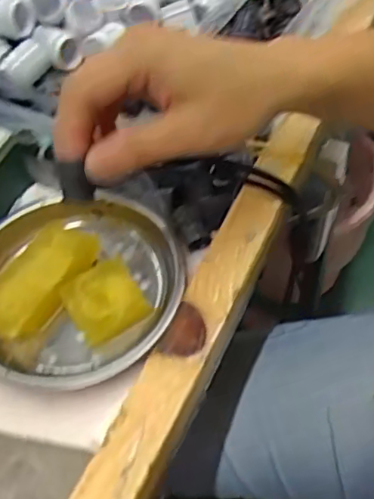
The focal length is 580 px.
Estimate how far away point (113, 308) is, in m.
0.33
